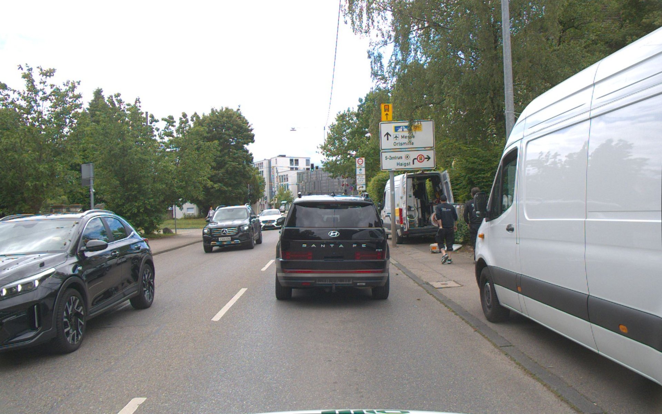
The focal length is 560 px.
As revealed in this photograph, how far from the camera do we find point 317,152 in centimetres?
6048

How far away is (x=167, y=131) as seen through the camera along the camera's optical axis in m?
29.9

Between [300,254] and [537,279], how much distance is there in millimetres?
3737

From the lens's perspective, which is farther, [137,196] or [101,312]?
[137,196]

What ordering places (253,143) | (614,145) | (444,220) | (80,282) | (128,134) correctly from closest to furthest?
(614,145) < (80,282) < (444,220) < (128,134) < (253,143)

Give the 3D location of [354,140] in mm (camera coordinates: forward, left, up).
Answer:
(59522, -1978, 6427)

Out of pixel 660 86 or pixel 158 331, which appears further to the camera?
pixel 158 331

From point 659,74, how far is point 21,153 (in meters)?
20.4

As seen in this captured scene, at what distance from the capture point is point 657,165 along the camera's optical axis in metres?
3.58

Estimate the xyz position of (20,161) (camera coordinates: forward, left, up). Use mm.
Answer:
(18660, 10597, 1334)

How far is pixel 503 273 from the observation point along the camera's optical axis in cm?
671

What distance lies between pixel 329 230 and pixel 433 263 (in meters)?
6.53

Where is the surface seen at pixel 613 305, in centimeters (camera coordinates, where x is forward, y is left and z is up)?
(415, -206, -73)

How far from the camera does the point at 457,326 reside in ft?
23.2

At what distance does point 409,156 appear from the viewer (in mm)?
20540

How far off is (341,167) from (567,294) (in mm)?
54675

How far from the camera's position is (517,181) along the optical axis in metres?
6.24

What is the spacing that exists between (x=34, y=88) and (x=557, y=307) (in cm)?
1905

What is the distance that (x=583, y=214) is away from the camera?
181 inches

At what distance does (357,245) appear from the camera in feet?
27.4

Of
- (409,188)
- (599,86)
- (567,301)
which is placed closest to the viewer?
(599,86)

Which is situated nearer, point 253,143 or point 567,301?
point 567,301

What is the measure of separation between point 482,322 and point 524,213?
191 cm
